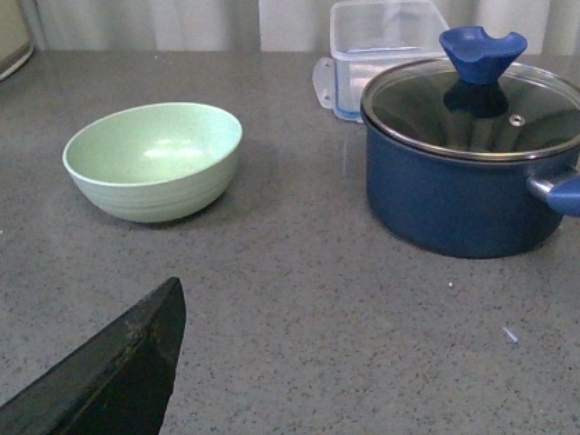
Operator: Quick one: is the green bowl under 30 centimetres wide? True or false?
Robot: true
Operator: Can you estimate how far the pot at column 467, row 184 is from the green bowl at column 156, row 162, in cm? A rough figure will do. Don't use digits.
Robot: twenty-eight centimetres
